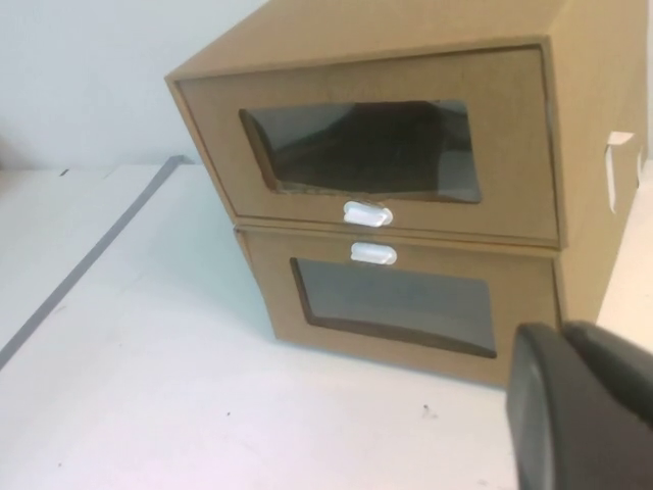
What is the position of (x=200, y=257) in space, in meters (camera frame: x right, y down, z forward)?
(-0.160, 0.008, 0.836)

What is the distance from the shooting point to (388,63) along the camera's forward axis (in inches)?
14.29

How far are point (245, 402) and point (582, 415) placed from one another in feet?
1.801

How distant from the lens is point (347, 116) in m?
0.410

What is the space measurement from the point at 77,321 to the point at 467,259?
55.4 centimetres

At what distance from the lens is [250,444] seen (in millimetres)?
546

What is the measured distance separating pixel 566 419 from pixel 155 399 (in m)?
0.613

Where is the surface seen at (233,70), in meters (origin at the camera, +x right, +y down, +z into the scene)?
(-0.057, -0.122, 0.418)

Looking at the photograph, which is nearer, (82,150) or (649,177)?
(649,177)

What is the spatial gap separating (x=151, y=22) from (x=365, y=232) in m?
0.589

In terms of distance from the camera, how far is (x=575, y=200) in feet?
1.300

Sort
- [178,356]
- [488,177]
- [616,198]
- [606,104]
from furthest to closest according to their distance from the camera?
[178,356] → [616,198] → [606,104] → [488,177]

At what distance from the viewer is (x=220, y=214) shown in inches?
36.22

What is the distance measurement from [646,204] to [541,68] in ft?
1.403

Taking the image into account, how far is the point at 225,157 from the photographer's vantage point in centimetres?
48.6

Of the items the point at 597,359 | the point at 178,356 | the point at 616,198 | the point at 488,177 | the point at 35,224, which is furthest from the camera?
the point at 35,224

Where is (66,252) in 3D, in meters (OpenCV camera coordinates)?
(-0.382, 0.001, 0.944)

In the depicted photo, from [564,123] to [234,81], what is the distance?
0.712 feet

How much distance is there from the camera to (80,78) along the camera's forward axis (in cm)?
101.9

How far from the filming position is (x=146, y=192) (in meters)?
1.056

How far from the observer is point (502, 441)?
1.576 ft

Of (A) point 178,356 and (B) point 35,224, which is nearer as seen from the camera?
(A) point 178,356

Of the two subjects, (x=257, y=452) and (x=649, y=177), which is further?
(x=649, y=177)
